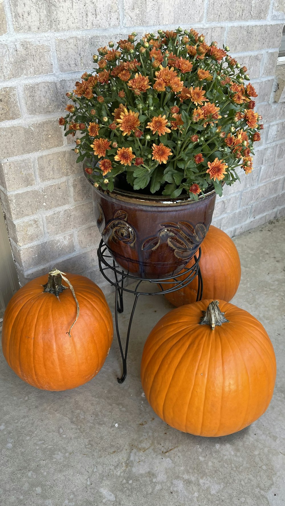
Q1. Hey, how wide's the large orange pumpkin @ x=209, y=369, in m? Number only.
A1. 0.35

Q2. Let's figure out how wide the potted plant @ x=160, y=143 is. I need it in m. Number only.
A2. 0.59

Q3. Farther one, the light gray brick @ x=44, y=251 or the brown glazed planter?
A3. light gray brick

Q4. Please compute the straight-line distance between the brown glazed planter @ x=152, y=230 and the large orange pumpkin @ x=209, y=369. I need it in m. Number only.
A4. 0.38

